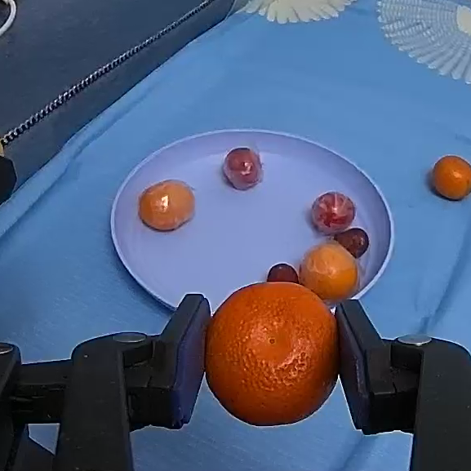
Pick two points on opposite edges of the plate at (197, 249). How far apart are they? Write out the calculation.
True size ≈ 20.3 cm
Opposite edges: (110, 222), (388, 209)
Apparent size = sqrt((388 - 110)^2 + (222 - 209)^2) = 278 px
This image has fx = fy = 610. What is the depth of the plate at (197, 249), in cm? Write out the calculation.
Depth = focal length * true size / apparent size = 610 * 20.3 / 278 = 44.5 cm
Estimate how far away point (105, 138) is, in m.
0.516
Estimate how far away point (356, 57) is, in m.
0.674
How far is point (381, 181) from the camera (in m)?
0.513
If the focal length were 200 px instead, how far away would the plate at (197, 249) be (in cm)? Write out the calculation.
Depth = focal length * true size / apparent size = 200 * 20.3 / 278 = 14.6 cm
